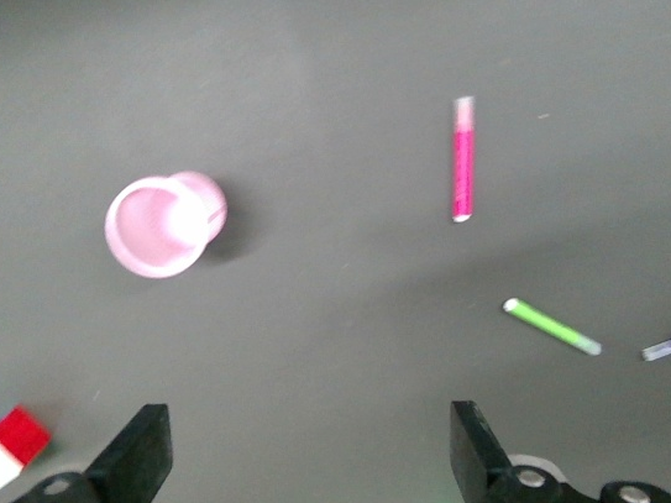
In this picture, how far from the camera is the pink cup near (167, 226)?
53.7 centimetres
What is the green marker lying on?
A grey surface.
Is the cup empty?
Yes, it looks empty.
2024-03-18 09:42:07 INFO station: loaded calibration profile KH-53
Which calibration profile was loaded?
KH-53
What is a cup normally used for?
It is normally used for holding drinks.
